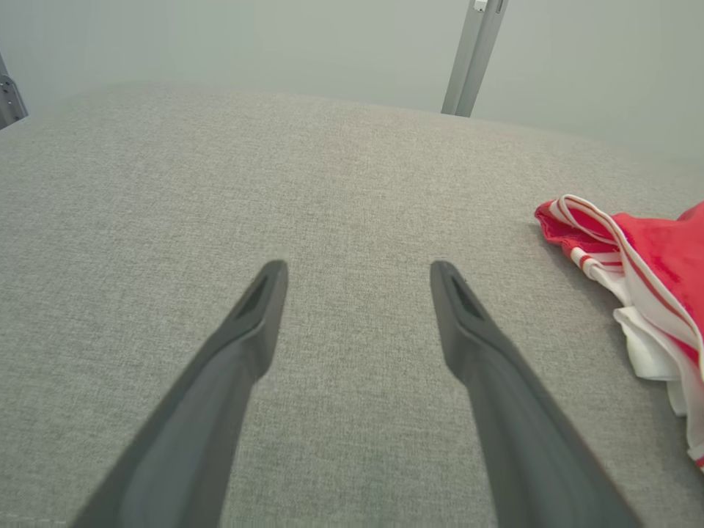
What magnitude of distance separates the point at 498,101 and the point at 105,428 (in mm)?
842

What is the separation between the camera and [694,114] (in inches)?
31.17

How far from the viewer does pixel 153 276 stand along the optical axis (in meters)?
0.20

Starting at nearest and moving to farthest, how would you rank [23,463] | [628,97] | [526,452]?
[526,452]
[23,463]
[628,97]

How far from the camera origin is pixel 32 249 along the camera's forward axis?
0.647 ft

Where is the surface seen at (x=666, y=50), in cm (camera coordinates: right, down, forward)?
(63.2, -43.0, 68.4)

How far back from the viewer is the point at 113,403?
0.504 ft

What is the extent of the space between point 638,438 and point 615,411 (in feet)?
0.05

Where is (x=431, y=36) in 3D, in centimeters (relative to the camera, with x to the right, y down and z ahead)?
(15.0, -43.0, 66.0)

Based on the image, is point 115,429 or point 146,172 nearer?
point 115,429

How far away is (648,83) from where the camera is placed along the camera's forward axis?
2.409ft

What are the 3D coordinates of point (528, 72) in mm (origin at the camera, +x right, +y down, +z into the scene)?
(356, -386, 709)

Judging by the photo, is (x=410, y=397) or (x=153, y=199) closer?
(x=410, y=397)

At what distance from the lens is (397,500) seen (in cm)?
14.6

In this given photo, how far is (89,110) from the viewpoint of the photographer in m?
0.32

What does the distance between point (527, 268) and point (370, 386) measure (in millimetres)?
134

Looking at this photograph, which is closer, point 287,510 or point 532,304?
point 287,510

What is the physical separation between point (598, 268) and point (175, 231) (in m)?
0.26

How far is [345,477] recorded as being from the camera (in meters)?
0.15

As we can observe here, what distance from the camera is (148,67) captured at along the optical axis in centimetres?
70.6

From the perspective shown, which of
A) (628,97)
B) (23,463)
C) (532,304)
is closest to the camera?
(23,463)

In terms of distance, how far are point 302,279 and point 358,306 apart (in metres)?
0.04

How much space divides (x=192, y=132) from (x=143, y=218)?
0.387 feet
